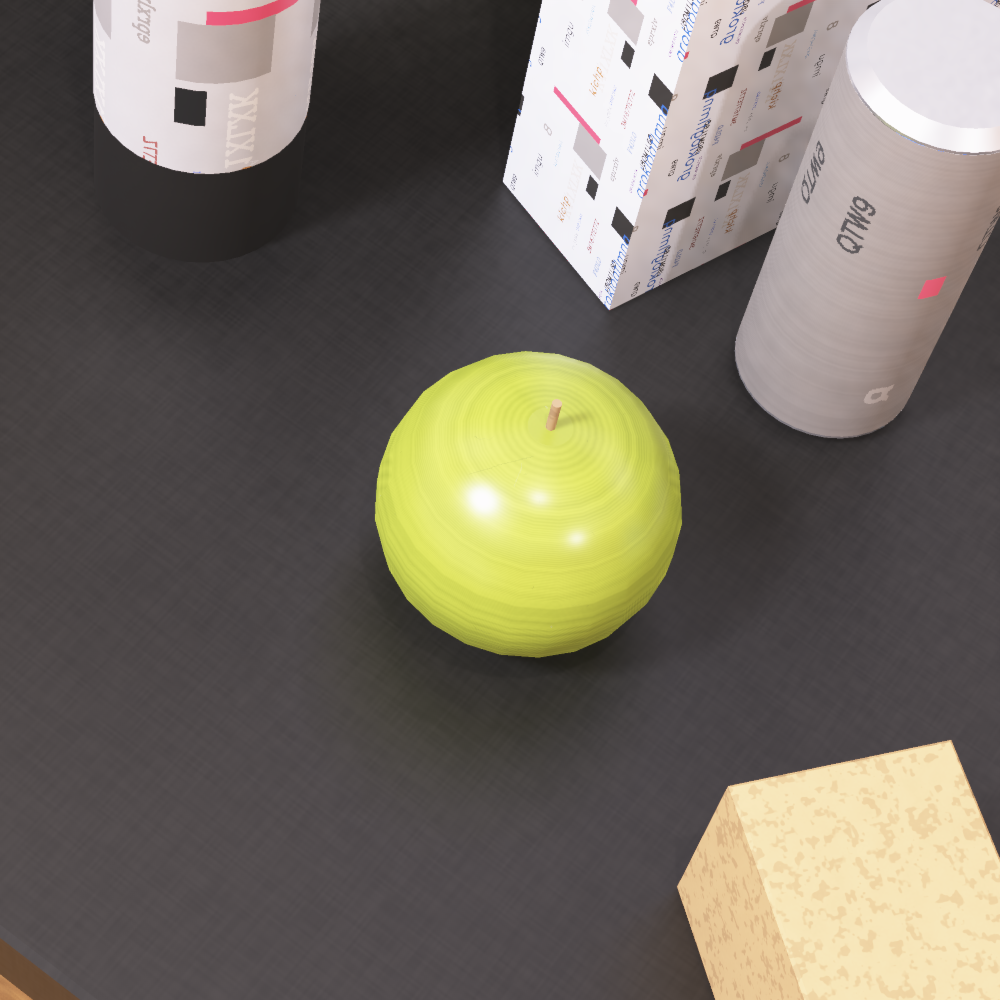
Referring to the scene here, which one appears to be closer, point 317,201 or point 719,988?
point 719,988

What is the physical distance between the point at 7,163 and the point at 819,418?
0.246 metres

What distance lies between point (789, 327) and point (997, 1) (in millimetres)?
124

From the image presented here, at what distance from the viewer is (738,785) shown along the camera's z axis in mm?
567

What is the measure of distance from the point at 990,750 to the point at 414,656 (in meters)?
0.156

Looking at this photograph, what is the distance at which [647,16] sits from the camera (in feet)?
2.055

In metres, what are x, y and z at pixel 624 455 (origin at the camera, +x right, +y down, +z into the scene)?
(0.031, -0.011, 0.602)

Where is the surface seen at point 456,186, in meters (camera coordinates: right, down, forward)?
(-0.013, -0.094, 0.729)

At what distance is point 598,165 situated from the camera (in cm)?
68.0

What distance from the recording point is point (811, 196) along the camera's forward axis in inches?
24.86

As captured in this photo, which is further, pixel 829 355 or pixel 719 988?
pixel 829 355

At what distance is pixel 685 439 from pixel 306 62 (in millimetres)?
150

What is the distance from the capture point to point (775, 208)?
0.726 metres

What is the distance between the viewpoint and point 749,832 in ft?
1.840

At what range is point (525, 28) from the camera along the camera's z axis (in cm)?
76.7

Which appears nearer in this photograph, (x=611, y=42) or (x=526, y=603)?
(x=526, y=603)

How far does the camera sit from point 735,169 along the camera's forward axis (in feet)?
2.260
